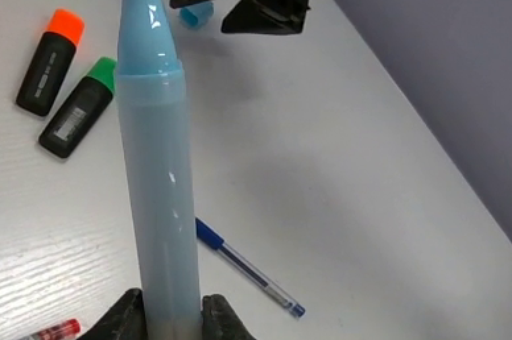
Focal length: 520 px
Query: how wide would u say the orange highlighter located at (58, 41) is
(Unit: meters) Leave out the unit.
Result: 0.025
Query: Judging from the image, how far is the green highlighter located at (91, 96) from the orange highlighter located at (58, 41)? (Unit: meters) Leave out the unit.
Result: 0.053
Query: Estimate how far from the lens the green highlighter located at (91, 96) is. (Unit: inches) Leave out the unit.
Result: 15.0
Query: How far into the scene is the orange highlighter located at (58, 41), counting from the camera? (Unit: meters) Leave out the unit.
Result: 0.388
